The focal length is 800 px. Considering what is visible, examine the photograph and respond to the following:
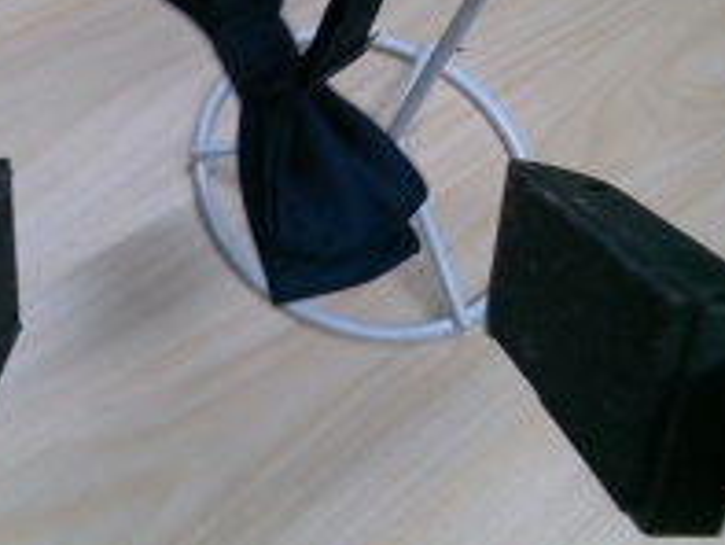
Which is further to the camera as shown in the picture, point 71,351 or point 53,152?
point 53,152

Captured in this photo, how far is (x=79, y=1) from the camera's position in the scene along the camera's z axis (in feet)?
1.024

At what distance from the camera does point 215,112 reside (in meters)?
0.307

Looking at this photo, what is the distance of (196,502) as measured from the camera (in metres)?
0.251

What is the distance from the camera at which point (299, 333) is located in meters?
0.284

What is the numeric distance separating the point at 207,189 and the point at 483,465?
136 millimetres

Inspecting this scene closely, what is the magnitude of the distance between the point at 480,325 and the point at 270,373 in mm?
82

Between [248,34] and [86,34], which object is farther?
[86,34]

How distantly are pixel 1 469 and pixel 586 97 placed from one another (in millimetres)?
285

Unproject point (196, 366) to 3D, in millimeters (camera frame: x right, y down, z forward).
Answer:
(-56, 32, 268)

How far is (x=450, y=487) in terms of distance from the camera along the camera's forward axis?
28.1 cm

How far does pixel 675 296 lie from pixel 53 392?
0.214 m

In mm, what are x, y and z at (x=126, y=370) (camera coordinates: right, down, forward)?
(-78, 33, 259)

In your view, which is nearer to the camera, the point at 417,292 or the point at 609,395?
the point at 609,395

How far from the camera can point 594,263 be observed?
0.305 feet

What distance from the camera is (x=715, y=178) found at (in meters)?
0.375

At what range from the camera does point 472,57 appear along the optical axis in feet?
1.186

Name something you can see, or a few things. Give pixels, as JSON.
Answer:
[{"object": "dark navy bow tie", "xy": [292, 108]}]
